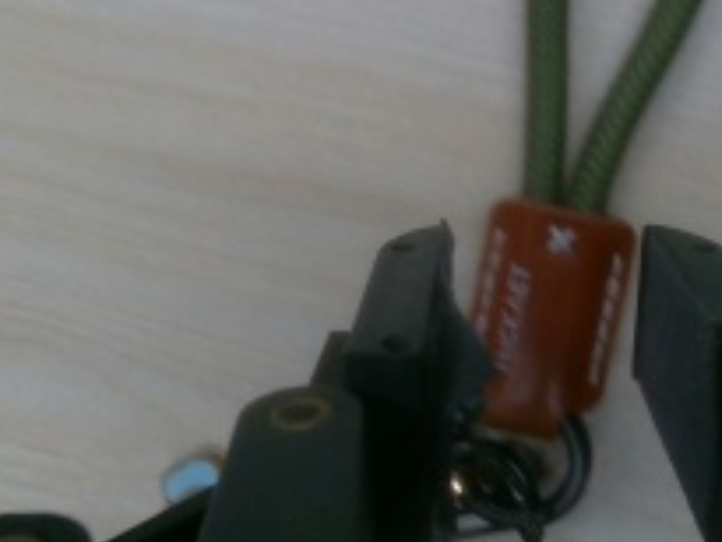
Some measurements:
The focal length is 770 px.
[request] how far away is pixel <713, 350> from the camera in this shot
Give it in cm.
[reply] 7 centimeters
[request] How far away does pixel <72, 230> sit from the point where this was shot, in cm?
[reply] 16 centimeters
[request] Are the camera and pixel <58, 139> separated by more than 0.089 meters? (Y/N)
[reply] Y
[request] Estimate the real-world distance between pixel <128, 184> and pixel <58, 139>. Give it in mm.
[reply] 16 millimeters
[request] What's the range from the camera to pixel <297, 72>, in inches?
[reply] 6 inches
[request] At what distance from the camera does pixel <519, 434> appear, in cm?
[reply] 13 centimeters
